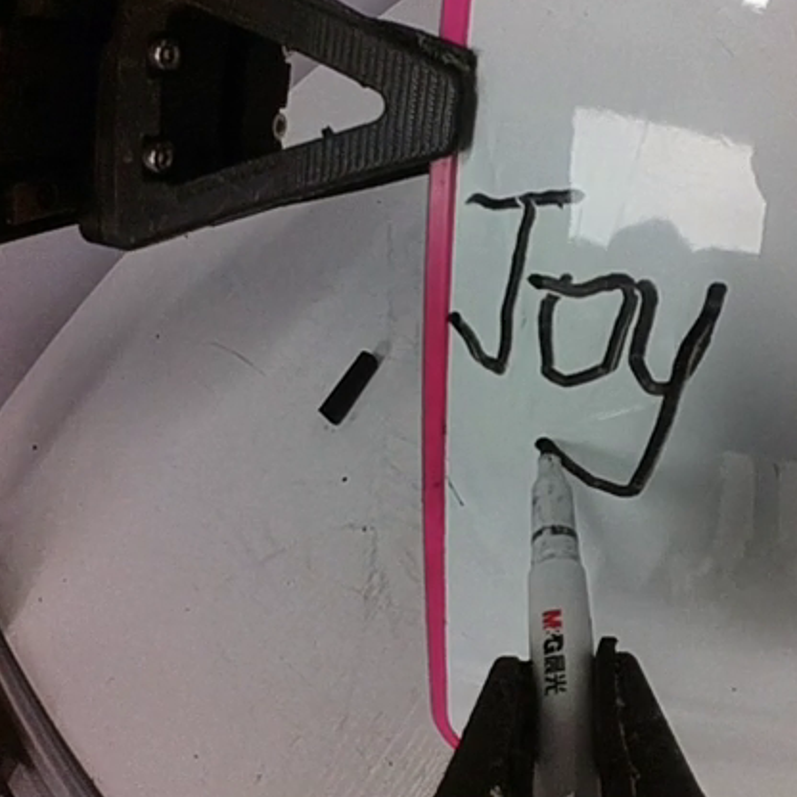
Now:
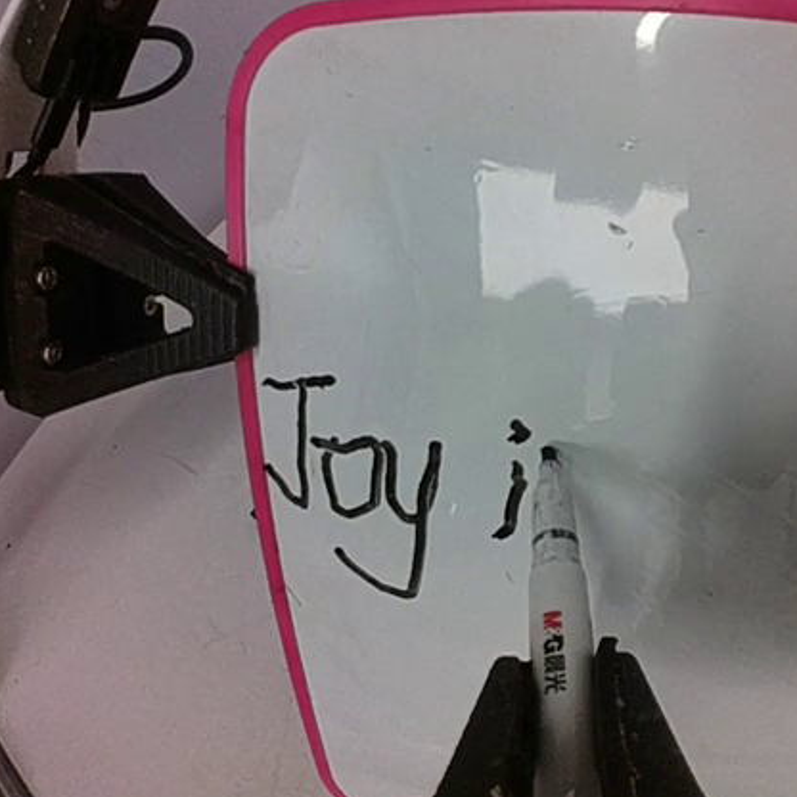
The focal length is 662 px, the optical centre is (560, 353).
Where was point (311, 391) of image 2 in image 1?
[541, 211]
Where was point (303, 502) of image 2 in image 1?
[499, 365]
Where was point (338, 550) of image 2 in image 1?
[539, 431]
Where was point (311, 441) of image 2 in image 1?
[529, 280]
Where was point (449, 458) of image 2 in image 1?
[733, 307]
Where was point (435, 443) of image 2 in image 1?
[718, 286]
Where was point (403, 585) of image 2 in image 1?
[623, 478]
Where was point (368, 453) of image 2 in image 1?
[615, 296]
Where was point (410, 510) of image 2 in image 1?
[661, 377]
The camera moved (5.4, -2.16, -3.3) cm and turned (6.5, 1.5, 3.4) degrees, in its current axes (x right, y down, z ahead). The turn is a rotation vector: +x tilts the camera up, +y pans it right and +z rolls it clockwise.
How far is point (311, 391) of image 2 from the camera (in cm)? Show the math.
In image 1: (541, 211)
Lens distortion: too large to triangulate
Depth by eye: about 15.7 cm
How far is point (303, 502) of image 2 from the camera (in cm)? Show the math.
In image 1: (499, 365)
Lens distortion: too large to triangulate
Depth by eye: about 16.8 cm
